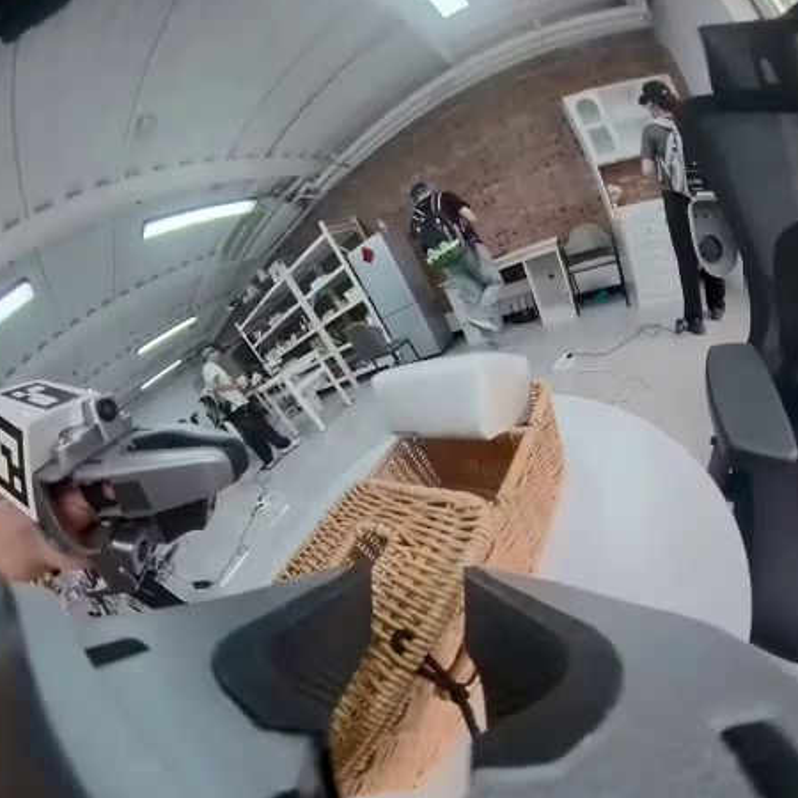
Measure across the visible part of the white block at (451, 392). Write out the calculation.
Actual span ~ 5.2 cm
Opposite edges: (451, 357), (451, 437)
Apparent span = 437 - 357 = 80 px
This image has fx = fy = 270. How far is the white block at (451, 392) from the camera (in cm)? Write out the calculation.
Distance from the camera = focal length * actual span / apparent span = 270 * 5.2 / 80 = 17.6 cm
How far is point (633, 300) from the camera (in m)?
1.882
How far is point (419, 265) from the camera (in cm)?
304.7
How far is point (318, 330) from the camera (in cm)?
369.5
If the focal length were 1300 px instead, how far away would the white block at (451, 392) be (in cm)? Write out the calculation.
Distance from the camera = focal length * actual span / apparent span = 1300 * 5.2 / 80 = 84.5 cm
